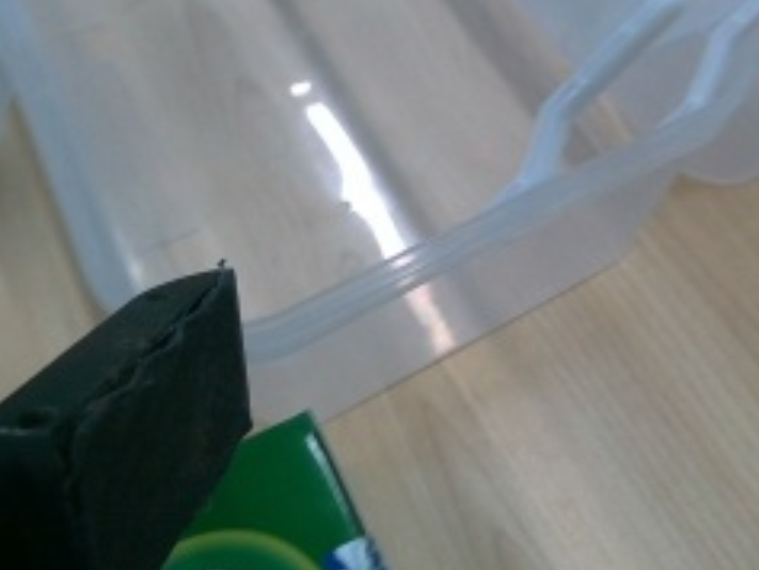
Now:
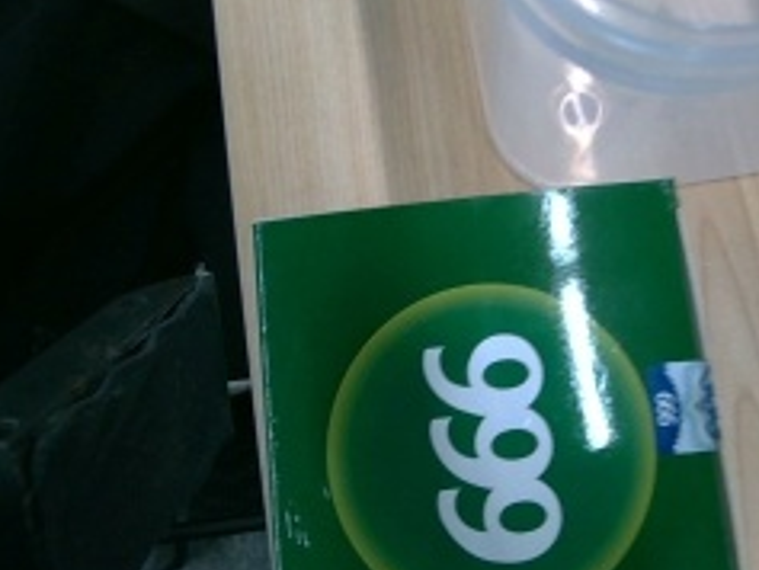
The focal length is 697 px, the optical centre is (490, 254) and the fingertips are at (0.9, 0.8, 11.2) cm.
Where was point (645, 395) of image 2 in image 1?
out of view
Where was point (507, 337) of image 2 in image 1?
out of view
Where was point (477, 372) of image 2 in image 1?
out of view
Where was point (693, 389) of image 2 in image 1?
[361, 560]
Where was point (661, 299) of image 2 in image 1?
[318, 502]
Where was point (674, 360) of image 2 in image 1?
[342, 544]
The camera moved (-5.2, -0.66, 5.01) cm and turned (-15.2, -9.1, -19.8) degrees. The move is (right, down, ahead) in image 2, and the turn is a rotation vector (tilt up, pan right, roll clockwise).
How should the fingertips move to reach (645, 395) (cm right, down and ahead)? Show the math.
Same point in image 1: out of view, so can't triangulate
Estimated depth ≈ 11.8 cm
Right of the camera = (x - centre x) · depth / focal length = (645 - 490) · 11.8 / 697 = 2.6 cm
Down from the camera = (y - centre y) · depth / focal length = (395 - 254) · 11.8 / 697 = 2.4 cm
From the fingertips = (right, down, depth) - fingertips = (2.6, 2.4, 11.8) - (0.9, 0.8, 11.2) = (1.7, 1.6, 0.6) cm
If I closed now, would that point be between the fingertips? maybe
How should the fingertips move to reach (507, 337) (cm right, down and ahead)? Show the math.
Same point in image 1: out of view, so can't triangulate
Estimated depth ≈ 11.7 cm
Right of the camera = (x - centre x) · depth / focal length = (507 - 490) · 11.7 / 697 = 0.3 cm
Down from the camera = (y - centre y) · depth / focal length = (337 - 254) · 11.7 / 697 = 1.4 cm
From the fingertips = (right, down, depth) - fingertips = (0.3, 1.4, 11.7) - (0.9, 0.8, 11.2) = (-0.6, 0.6, 0.5) cm
If I closed now, would that point be between the fingertips? yes
